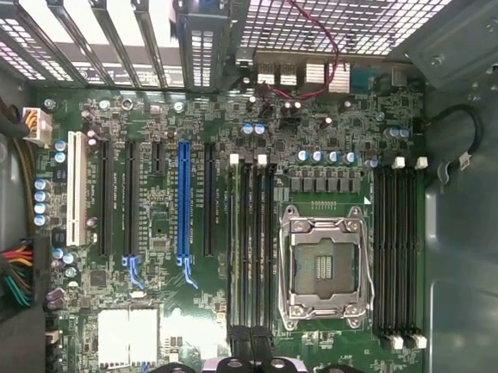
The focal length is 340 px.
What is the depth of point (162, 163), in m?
0.269
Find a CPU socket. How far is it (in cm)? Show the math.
Pixel: (321, 259)
Edge pixels: (323, 217), (326, 318)
Size in pixels = √((326 - 323)² + (318 - 217)²) = 101 px
Physical size ≈ 8.3 cm
Distance = focal length · physical size / size in pixels = 340 · 8.3 / 101 = 27.9 cm
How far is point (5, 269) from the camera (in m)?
0.213
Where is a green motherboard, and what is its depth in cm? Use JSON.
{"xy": [157, 224], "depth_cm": 27.3}
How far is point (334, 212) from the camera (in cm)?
28.7
